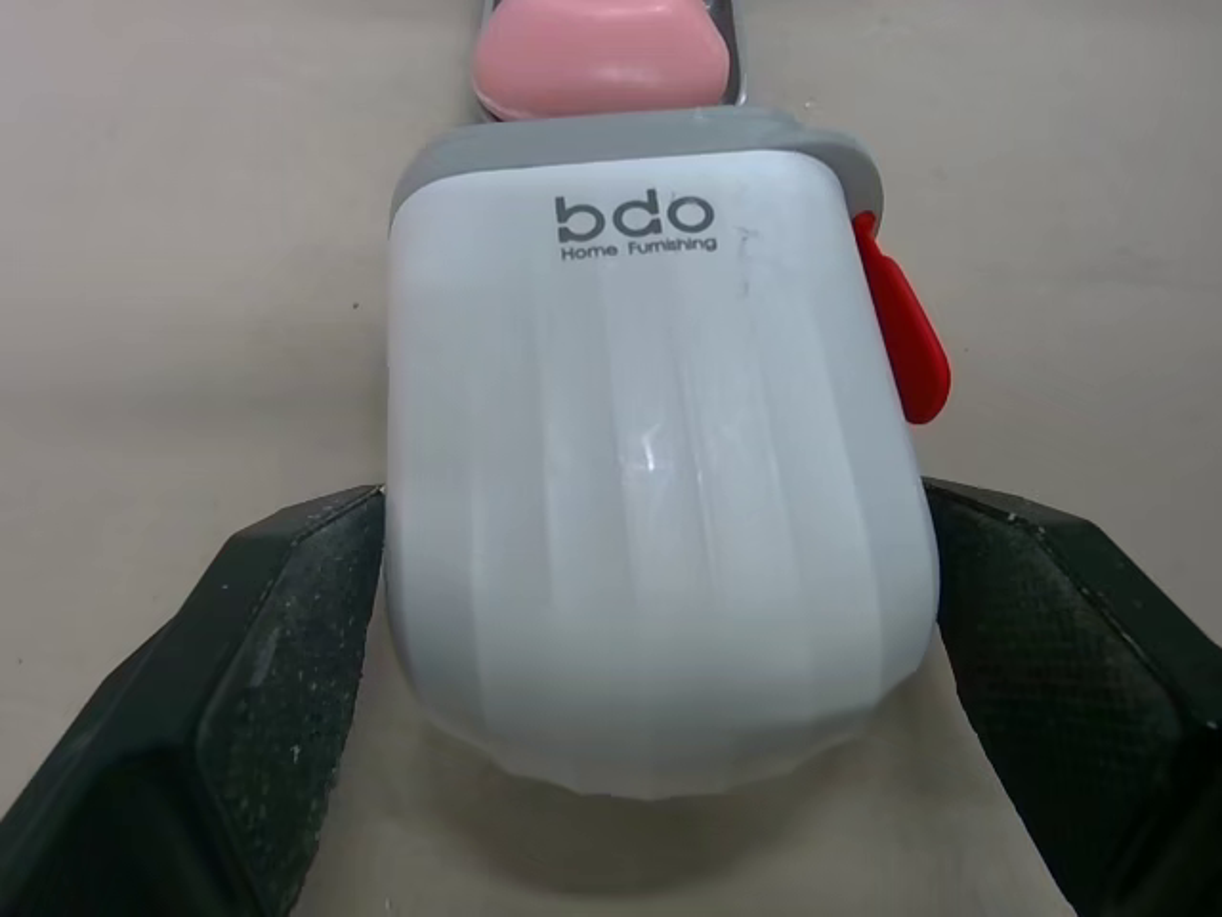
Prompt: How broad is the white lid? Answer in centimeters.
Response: Just about 5.7 cm.

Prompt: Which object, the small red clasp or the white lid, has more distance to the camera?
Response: It would be the small red clasp.

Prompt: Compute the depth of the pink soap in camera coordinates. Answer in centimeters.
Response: About 13.1 cm from the camera.

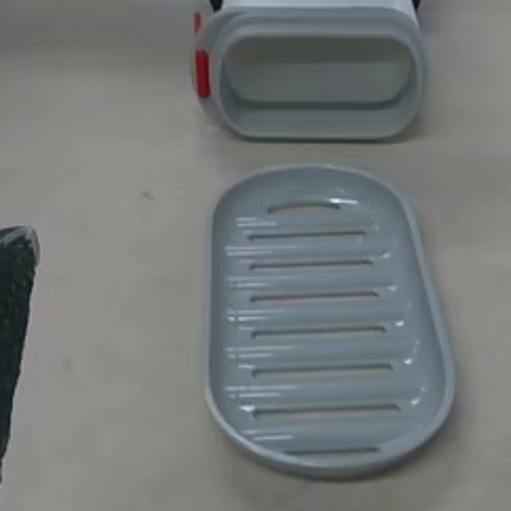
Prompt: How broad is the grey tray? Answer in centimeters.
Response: Just about 5.6 cm.

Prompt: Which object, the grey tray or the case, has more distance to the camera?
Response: It would be the case.

